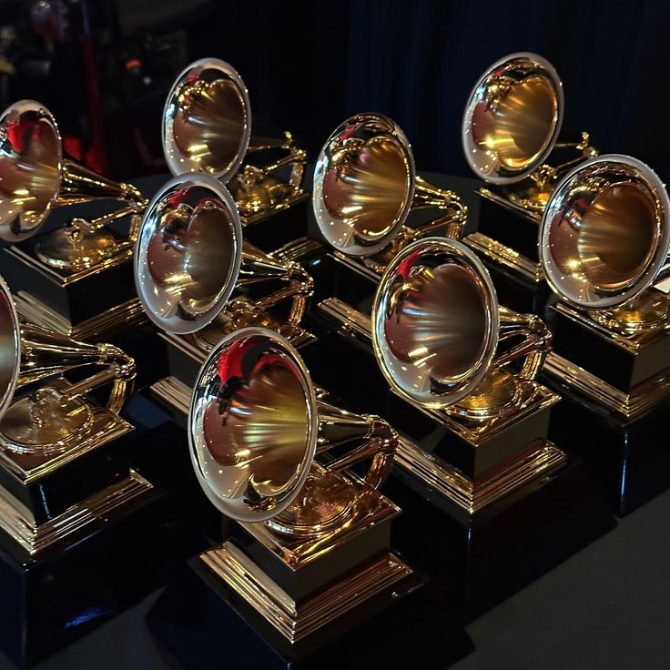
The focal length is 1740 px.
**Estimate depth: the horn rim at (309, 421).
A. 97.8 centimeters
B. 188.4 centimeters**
A

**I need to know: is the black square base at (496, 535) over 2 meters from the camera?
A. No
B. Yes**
A

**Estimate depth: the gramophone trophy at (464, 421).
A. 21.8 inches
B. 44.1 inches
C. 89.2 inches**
B

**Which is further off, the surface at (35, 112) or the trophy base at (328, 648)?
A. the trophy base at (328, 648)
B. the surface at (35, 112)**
B

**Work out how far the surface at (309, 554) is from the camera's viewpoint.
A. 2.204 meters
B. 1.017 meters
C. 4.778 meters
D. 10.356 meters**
B

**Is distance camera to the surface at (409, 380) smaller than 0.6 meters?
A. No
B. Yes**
A

